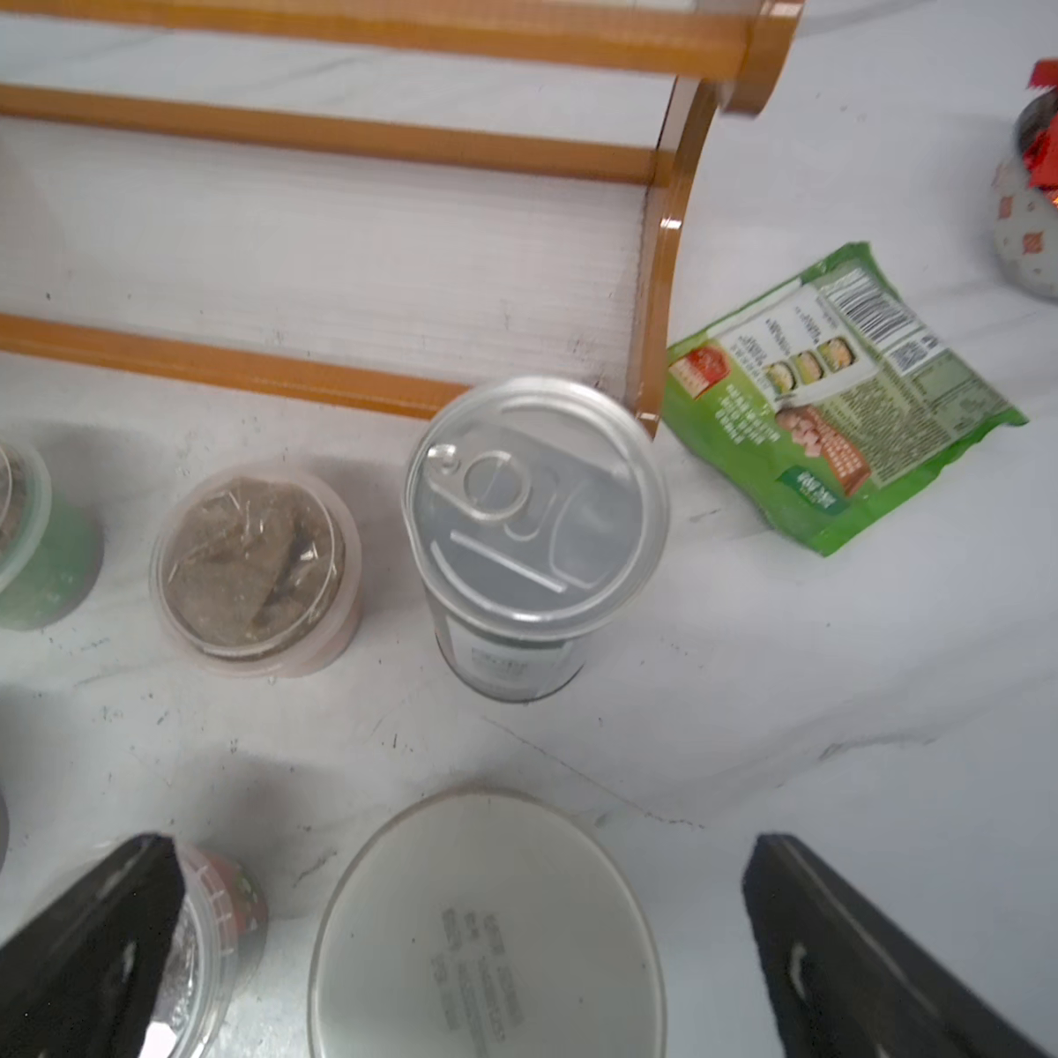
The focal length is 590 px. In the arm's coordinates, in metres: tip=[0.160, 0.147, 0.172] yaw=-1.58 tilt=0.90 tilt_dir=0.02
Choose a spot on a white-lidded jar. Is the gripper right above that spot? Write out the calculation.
White-lidded jar: pixel (488, 934)
Spot straight below the gripper: (478, 852)
Offset right in the image ≈ 0.002 m
Offset up in the image ≈ -0.015 m
Image right, in the arm's axes = (cos(yaw), sin(yaw)) = (cos(-1.58), sin(-1.58)) = (-0.009, -1.000)
Image up, in the arm's axes = (-sin(yaw), cos(yaw)) = (1.000, -0.009)
Move = offset right × image right + offset up × image up = 0.002 × (-0.009, -1.000) + (-0.015) × (1.000, -0.009) = (-0.015, -0.002) m
Target = tip + move = (0.160, 0.147) + (-0.015, -0.002) = (0.145, 0.145) m
Length of the move = √((-0.015)² + (-0.002)²) = 0.015 m
Lined up (within 0.02 m)? 0.015 < 0.02, so yes
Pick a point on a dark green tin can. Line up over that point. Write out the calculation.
Dark green tin can: pixel (534, 512)
Spot straight below the gripper: (478, 852)
Offset right in the image ≈ 0.016 m
Offset up in the image ≈ 0.079 m
Image right, in the arm's axes = (cos(yaw), sin(yaw)) = (cos(-1.58), sin(-1.58)) = (-0.009, -1.000)
Image up, in the arm's axes = (-sin(yaw), cos(yaw)) = (1.000, -0.009)
Move = offset right × image right + offset up × image up = 0.016 × (-0.009, -1.000) + 0.079 × (1.000, -0.009) = (0.079, -0.017) m
Target = tip + move = (0.160, 0.147) + (0.079, -0.017) = (0.239, 0.130) m
Length of the move = √(0.079² + (-0.017)²) = 0.081 m
Lined up already (within 0.02 m)? 0.081 ≥ 0.02, so no
